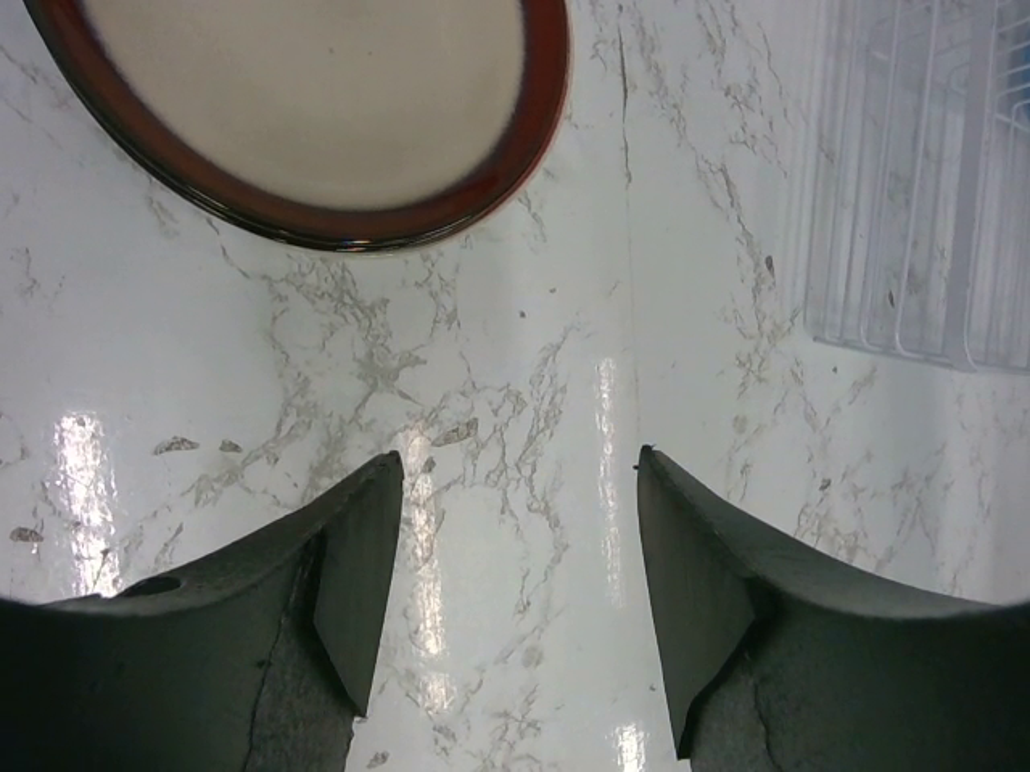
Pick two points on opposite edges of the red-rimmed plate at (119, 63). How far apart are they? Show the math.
Actual size ≈ 18.3 cm
Edges: (103, 125), (556, 125)
Size in the image = 556 - 103 = 453 px
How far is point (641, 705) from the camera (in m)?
0.39
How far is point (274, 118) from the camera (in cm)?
25.0
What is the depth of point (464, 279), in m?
0.32
